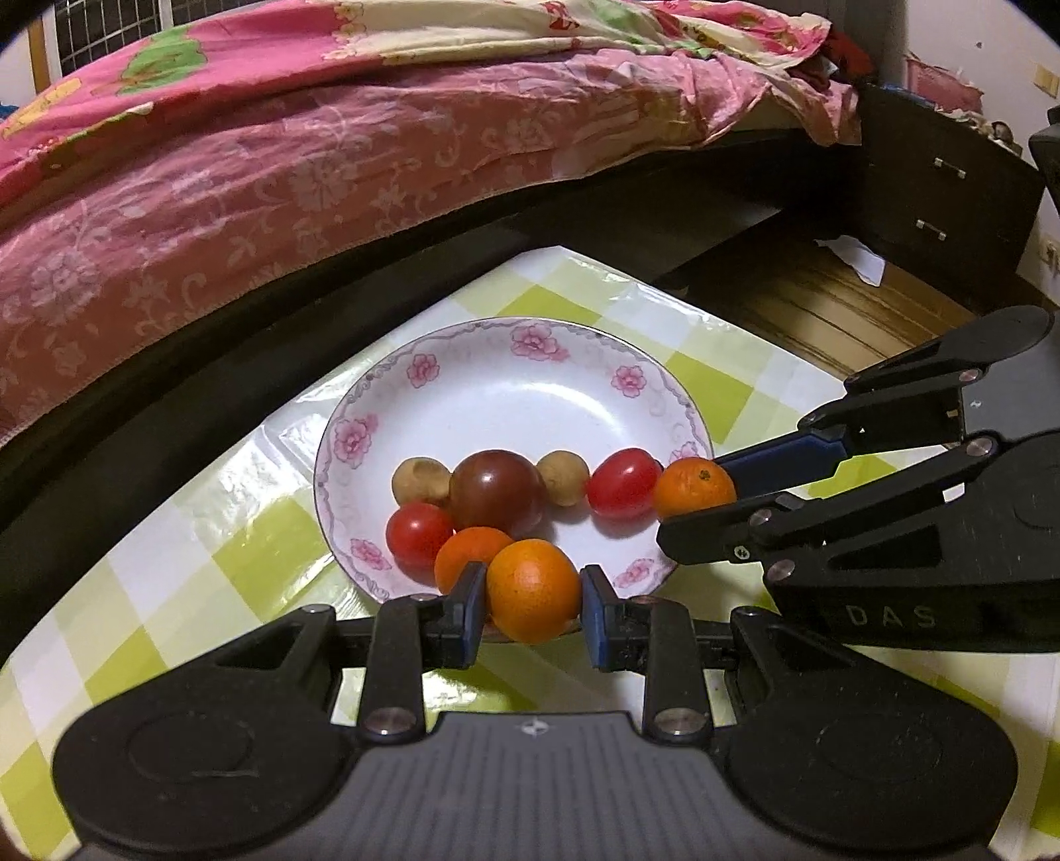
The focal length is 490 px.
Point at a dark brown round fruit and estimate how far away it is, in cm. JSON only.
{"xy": [495, 489], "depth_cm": 19.3}
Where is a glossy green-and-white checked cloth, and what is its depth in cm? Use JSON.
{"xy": [233, 551], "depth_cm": 21.4}
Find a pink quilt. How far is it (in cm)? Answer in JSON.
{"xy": [145, 213], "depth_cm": 17.5}
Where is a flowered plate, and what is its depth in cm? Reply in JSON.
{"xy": [528, 387], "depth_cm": 27.3}
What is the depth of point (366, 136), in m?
0.240
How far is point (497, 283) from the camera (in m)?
0.341
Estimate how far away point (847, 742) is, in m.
0.046
